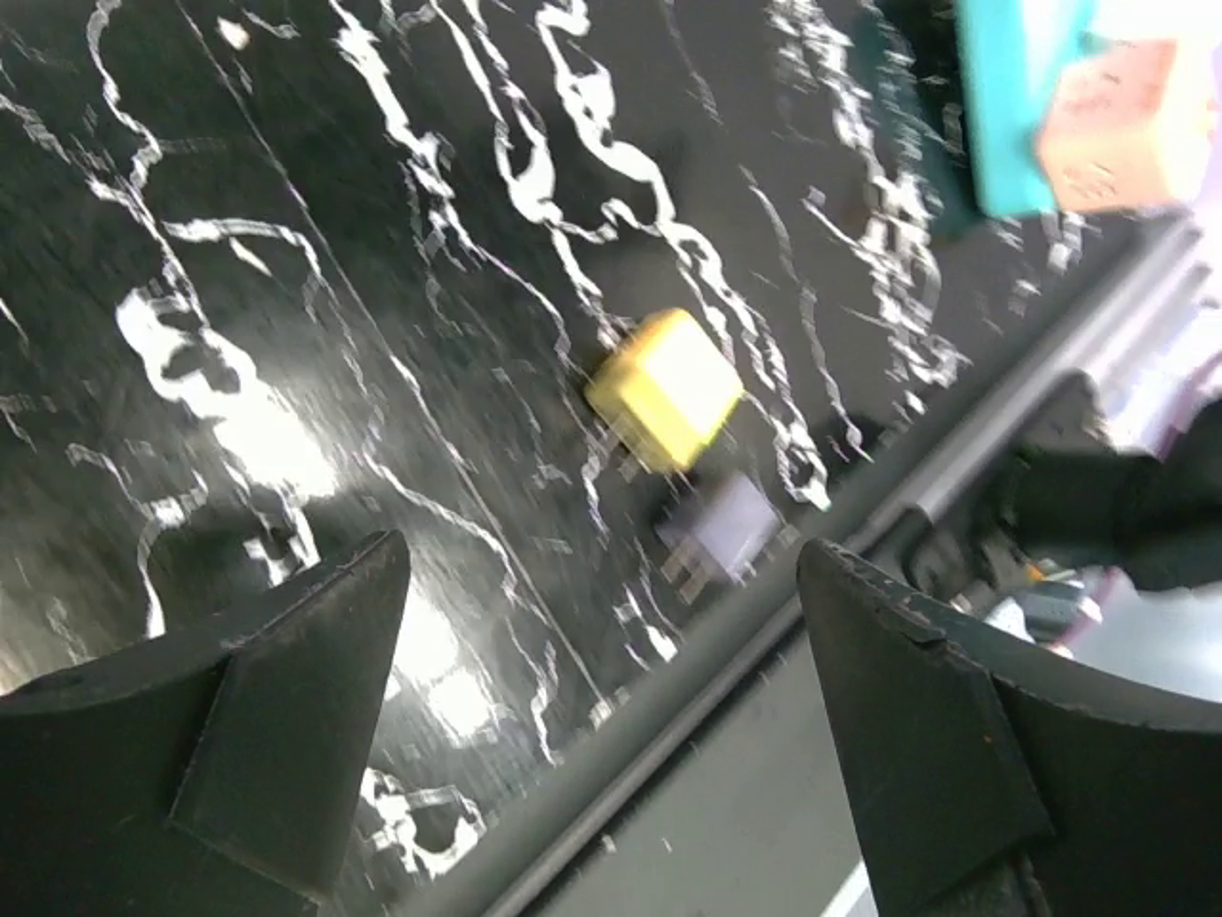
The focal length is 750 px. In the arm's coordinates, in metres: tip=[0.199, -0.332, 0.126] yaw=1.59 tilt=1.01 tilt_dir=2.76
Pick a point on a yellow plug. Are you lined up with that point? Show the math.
Yellow plug: pixel (669, 390)
Where the gripper would land, going straight down: (422, 529)
Gap right in the image: about 0.079 m
Gap up in the image: about 0.049 m
Image right, in the arm's axes = (cos(yaw), sin(yaw)) = (cos(1.59), sin(1.59)) = (-0.019, 1.000)
Image up, in the arm's axes = (-sin(yaw), cos(yaw)) = (-1.000, -0.019)
Move = gap right * image right + gap up * image up = 0.079 * (-0.019, 1.000) + 0.049 * (-1.000, -0.019) = (-0.051, 0.078) m
Target = tip + move = (0.199, -0.332) + (-0.051, 0.078) = (0.148, -0.254) m
Length of the move = sqrt((-0.051)^2 + 0.078^2) = 0.093 m
Lined up (within 0.02 m)? 0.093 >= 0.02, so no
